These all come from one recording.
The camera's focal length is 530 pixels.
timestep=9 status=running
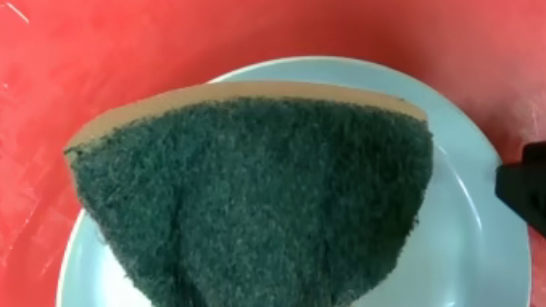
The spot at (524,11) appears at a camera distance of 9.0 inches.
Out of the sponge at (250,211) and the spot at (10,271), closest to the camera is the sponge at (250,211).
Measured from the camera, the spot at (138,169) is 2.9 inches away.
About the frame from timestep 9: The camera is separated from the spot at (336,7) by 8.2 inches.
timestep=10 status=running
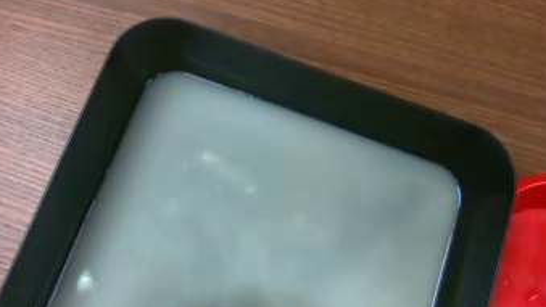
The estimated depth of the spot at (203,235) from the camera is 9.8 inches.
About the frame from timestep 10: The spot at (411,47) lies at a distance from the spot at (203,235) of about 6.0 inches.
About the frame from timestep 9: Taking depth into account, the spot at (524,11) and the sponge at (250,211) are 8.0 inches apart.
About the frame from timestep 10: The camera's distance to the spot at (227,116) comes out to 10.5 inches.
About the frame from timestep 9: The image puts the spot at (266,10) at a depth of 8.0 inches.
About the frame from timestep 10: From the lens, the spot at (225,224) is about 9.9 inches away.
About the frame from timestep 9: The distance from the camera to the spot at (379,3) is 8.4 inches.
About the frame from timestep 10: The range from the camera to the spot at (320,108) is 10.1 inches.
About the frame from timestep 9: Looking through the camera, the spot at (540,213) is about 7.4 inches away.
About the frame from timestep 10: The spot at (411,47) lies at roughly 11.4 inches from the camera.
